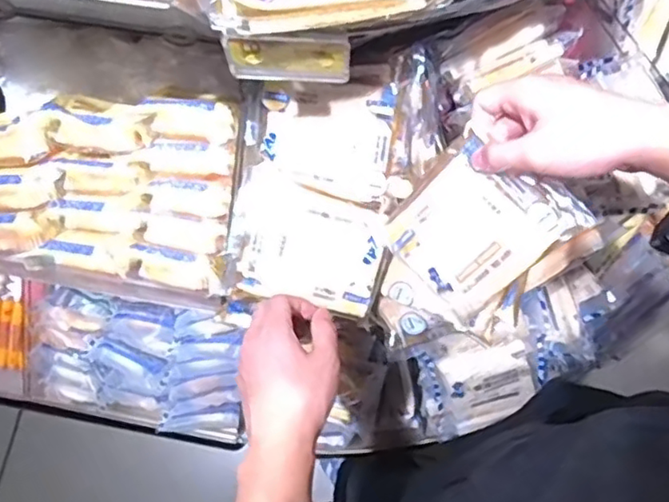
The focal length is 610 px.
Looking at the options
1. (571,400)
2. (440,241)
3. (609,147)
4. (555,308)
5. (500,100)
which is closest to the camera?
(609,147)

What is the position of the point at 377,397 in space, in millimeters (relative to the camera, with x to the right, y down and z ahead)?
(56, 189, 790)

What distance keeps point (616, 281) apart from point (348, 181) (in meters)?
0.449

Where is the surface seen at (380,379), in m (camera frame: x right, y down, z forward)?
(0.058, 0.164, 0.787)

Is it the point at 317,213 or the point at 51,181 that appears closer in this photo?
the point at 317,213

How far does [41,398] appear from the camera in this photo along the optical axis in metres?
0.836

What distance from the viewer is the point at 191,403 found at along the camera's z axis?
2.683ft

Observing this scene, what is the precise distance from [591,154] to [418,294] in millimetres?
196

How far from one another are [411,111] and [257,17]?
8.39 inches

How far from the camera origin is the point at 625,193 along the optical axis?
1.858 ft

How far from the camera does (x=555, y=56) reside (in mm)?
557

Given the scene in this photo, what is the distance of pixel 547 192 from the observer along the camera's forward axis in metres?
0.449

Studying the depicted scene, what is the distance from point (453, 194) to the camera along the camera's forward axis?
479 millimetres

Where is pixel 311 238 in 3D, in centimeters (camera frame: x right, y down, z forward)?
(-2.0, -1.1, 53.1)

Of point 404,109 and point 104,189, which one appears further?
point 104,189

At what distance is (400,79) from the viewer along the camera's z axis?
1.692 ft

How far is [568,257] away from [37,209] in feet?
1.737

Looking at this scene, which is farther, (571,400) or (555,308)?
(555,308)

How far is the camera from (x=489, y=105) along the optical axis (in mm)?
450

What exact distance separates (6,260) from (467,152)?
1.558ft

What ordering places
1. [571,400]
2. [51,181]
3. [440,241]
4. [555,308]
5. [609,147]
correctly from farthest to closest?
[555,308] > [51,181] > [571,400] > [440,241] > [609,147]

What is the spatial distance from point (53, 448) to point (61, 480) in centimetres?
8.5

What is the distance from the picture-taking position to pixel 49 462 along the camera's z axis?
160.1 centimetres
